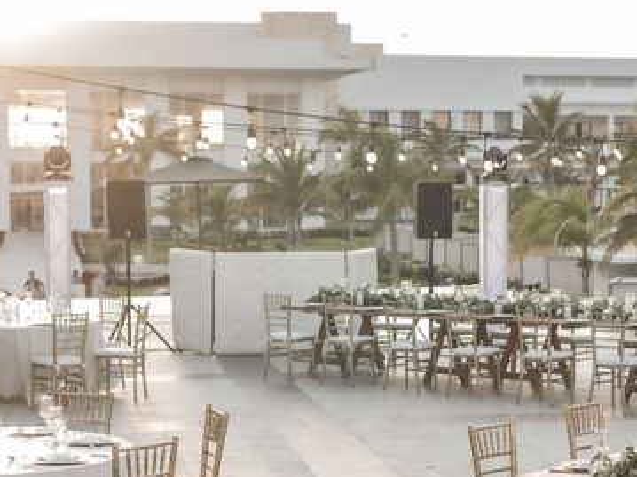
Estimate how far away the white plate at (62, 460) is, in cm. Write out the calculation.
Opposite edges: (33, 462), (86, 458)
Actual size ~ 30.1 cm
Size in the image = sqrt((86 - 33)**2 + (462 - 458)**2) = 53 px
Focal length ~ 1810 px
Depth = focal length * actual size / size in the image = 1810 * 30.1 / 53 = 1027.9 cm
